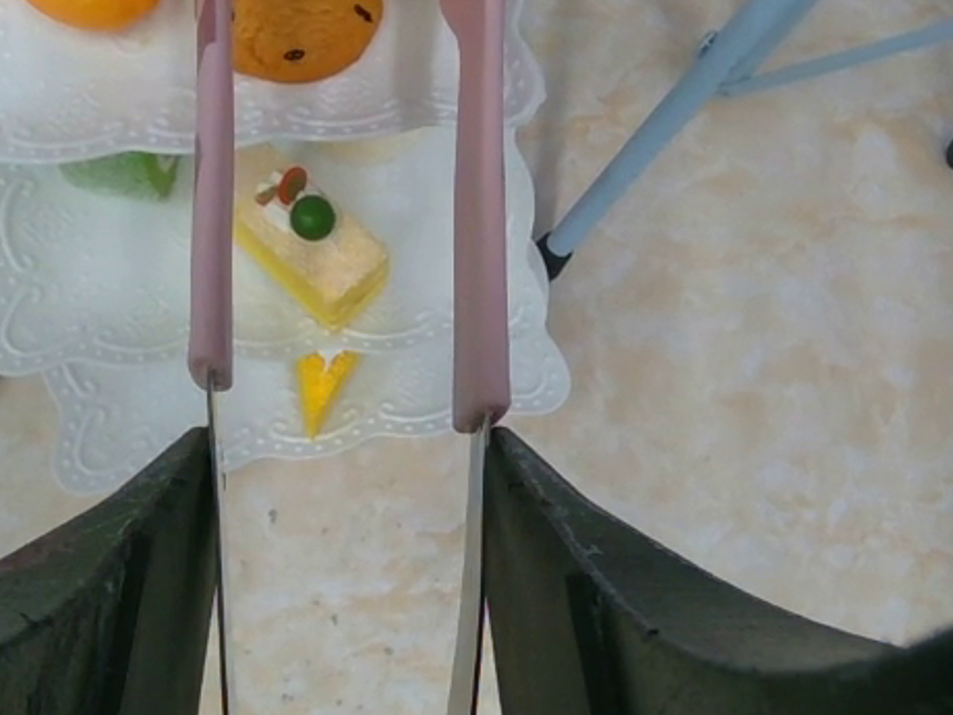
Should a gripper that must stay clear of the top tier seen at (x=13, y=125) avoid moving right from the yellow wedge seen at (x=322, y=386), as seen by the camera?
No
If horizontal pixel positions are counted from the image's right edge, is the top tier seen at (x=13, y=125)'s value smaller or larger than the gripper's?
Larger
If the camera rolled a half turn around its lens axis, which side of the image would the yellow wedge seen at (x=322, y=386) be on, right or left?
Right
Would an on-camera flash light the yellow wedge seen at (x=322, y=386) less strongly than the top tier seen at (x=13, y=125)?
Yes
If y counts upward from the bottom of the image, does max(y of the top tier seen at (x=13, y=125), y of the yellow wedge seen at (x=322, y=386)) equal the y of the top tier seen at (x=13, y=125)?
Yes
